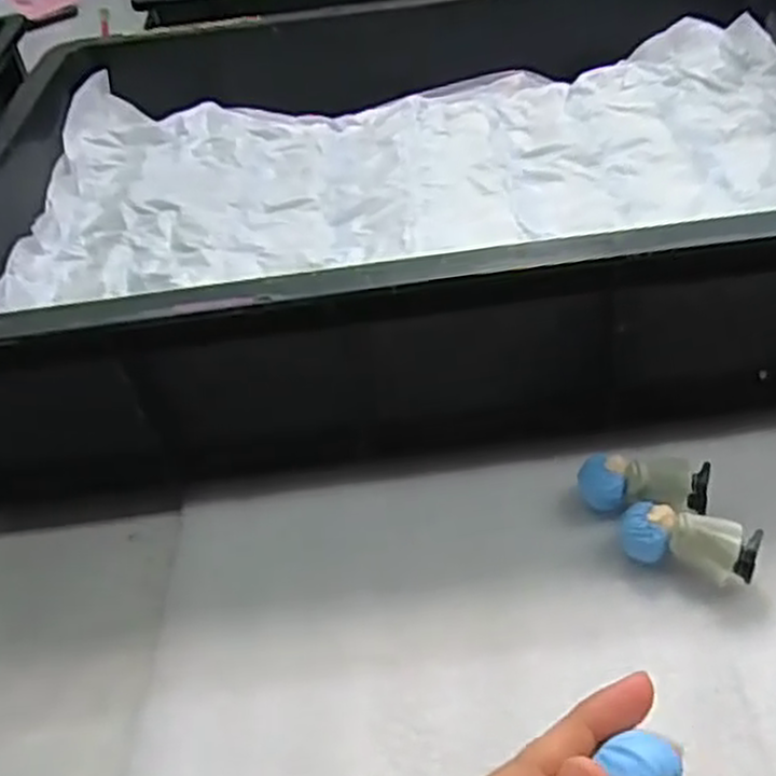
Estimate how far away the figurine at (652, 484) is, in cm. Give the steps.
Opposite edges: (576, 483), (709, 483)
Real span ~ 6.5 cm
Span in the image = 709 - 576 = 133 px
Focal length ~ 830 px
Depth = focal length * real span / span in the image = 830 * 6.5 / 133 = 40.6 cm
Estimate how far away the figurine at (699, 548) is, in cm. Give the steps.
Opposite edges: (619, 525), (758, 557)
Real span ~ 6.6 cm
Span in the image = sqrt((758 - 619)**2 + (557 - 525)**2) = 143 px
Depth = focal length * real span / span in the image = 830 * 6.6 / 143 = 38.3 cm
